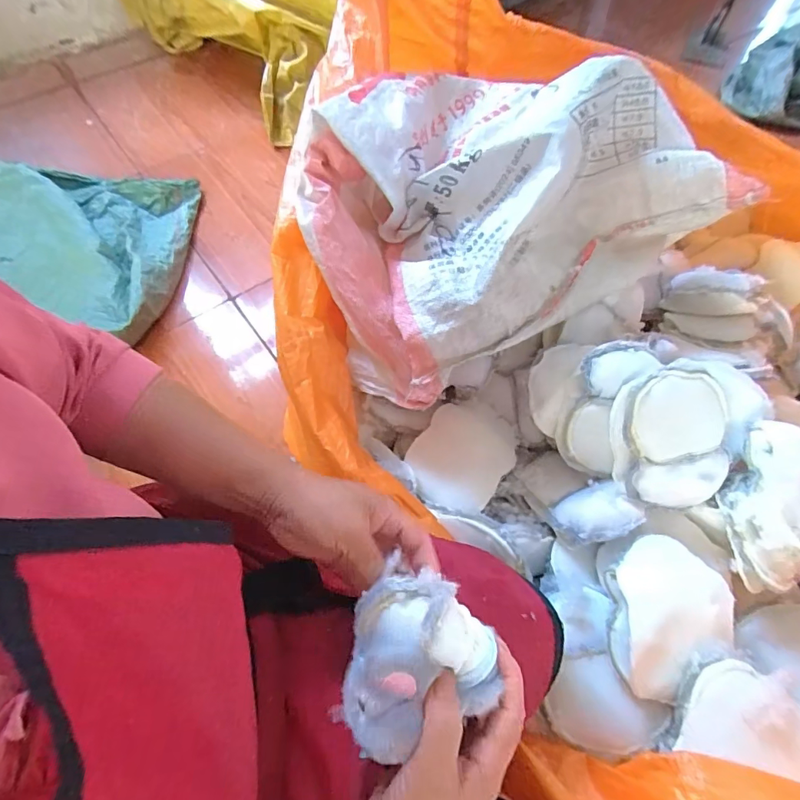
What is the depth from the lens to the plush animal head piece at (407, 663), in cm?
28.7
